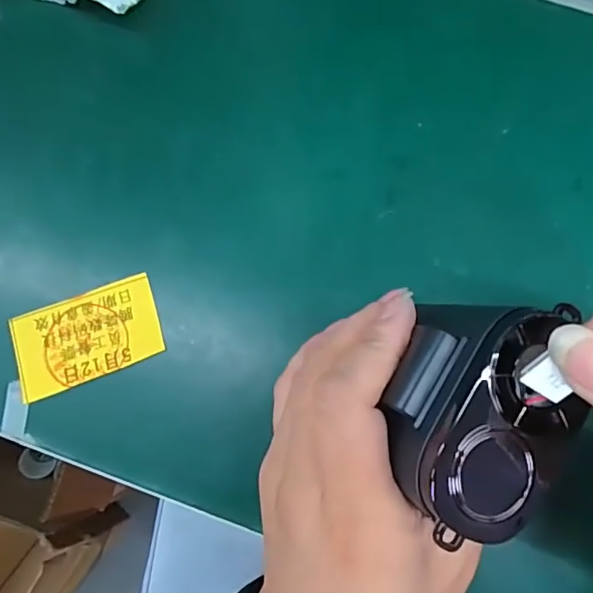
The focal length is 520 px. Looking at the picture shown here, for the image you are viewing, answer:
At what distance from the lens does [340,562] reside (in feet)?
0.491

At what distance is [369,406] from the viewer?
0.487 ft

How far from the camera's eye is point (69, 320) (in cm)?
24.4

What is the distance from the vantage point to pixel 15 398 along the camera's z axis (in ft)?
0.780

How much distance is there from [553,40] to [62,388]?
29.3cm

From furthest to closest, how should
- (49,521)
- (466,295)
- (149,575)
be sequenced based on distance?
(49,521), (149,575), (466,295)

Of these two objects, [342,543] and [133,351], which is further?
[133,351]

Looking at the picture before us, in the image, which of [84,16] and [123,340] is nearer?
[123,340]

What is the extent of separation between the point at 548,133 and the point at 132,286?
215mm

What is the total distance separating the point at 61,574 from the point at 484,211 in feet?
2.639

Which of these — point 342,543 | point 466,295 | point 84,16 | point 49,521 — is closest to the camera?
point 342,543

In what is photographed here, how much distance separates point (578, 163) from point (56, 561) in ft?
2.606

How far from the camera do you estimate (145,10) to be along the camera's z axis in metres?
0.273

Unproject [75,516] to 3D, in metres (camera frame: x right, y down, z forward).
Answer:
(-0.269, 0.270, 0.664)

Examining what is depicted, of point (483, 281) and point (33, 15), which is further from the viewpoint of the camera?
point (33, 15)

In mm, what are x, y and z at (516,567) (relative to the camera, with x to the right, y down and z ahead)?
(93, 114, 213)

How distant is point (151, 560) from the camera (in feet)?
1.422

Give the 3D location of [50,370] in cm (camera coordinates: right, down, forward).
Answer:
(-10.8, 3.2, 23.9)

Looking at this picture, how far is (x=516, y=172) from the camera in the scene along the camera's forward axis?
24.7cm

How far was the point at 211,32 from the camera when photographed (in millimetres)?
281

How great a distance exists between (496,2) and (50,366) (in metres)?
0.286

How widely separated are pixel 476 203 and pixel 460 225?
0.57 inches

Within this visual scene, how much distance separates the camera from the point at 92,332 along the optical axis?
0.242 meters
